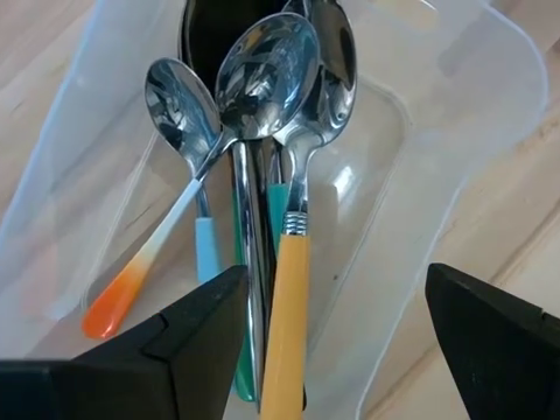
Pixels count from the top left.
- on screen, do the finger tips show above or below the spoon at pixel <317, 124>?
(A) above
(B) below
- B
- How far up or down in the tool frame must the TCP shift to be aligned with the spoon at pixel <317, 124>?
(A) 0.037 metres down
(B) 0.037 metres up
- B
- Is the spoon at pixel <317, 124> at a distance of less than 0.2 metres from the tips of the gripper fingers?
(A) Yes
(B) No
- A
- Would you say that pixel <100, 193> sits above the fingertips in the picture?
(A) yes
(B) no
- A
